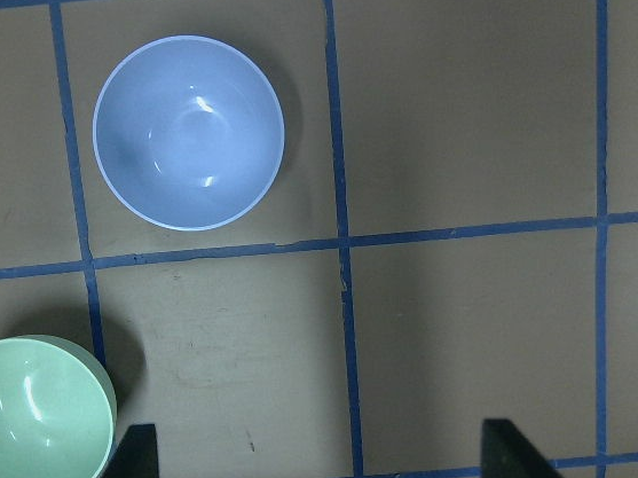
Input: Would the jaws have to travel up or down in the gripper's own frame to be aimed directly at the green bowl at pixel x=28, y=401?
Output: Down.
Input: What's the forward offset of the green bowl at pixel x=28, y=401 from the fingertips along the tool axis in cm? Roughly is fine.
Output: 33 cm.
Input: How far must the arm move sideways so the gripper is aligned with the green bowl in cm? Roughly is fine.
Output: Left 25 cm.
